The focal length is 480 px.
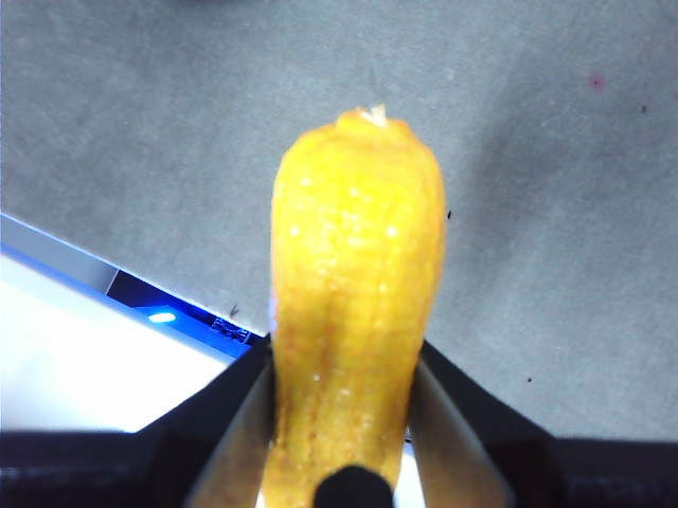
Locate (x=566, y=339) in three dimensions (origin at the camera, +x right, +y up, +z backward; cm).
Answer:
(15.0, -6.0, -33.0)

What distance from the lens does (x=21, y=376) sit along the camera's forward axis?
0.34 m

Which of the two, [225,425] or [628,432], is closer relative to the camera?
[225,425]

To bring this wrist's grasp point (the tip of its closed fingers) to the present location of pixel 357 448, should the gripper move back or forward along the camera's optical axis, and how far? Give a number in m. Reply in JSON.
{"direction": "back", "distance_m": 0.020}

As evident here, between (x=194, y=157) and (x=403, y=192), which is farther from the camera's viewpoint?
(x=194, y=157)

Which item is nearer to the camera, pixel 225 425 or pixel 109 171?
pixel 225 425

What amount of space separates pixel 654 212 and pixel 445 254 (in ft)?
0.47

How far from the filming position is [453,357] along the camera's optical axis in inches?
13.02

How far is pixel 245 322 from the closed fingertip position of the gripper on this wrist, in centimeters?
22.0

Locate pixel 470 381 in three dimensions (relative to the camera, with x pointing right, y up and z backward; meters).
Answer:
(0.026, -0.027, -0.102)

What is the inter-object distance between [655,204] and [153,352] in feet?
1.18

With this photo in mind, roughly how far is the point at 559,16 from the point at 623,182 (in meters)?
0.12

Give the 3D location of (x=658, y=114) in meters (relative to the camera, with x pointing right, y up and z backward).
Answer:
(0.212, 0.094, -0.326)

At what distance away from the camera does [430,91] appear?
1.075ft

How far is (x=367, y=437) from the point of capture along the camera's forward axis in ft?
0.34

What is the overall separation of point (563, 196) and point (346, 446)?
0.28m

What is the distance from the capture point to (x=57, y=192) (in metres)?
0.33

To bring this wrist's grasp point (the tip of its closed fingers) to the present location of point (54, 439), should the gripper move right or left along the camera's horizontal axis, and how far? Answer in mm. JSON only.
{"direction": "left", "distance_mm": 35}

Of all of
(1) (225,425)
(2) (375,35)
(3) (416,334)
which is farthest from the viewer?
(2) (375,35)

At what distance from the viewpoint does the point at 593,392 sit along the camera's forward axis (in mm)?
330

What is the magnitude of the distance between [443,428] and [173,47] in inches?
12.72

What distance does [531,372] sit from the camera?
0.33 meters

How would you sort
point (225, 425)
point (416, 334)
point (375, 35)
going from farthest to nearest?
point (375, 35) → point (416, 334) → point (225, 425)

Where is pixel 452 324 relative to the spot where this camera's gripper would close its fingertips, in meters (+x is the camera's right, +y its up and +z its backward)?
(0.072, -0.020, -0.207)

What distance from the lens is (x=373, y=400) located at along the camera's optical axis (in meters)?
0.10

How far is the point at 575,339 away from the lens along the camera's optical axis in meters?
0.33

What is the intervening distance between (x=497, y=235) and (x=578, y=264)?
0.06 metres
